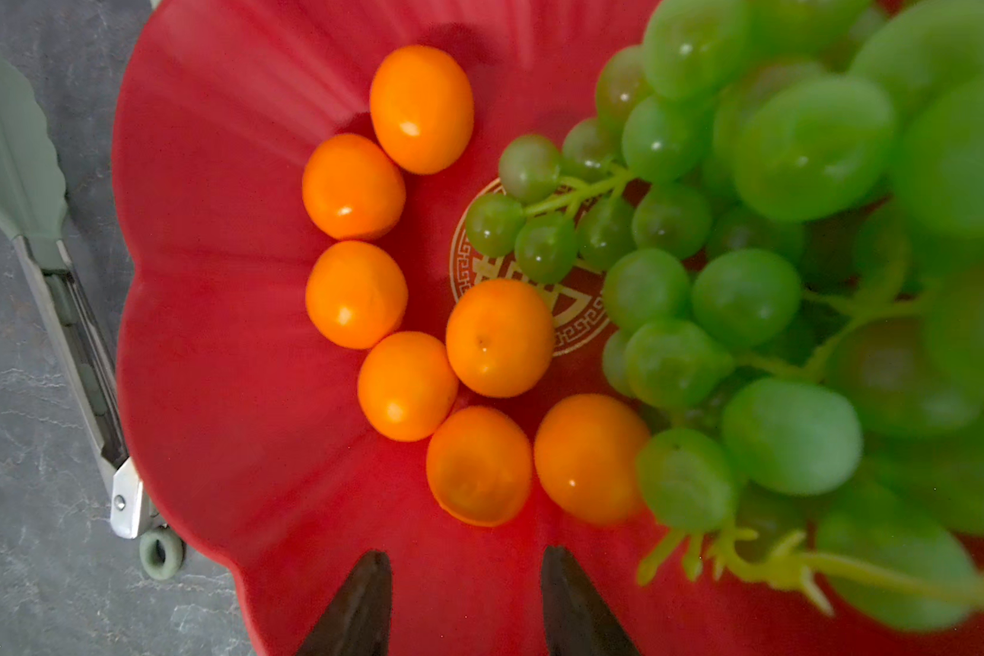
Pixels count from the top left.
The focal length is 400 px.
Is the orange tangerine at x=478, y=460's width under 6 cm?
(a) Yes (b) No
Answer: a
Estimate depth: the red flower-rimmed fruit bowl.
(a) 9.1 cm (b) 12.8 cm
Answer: b
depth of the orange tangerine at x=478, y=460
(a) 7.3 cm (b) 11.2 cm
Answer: b
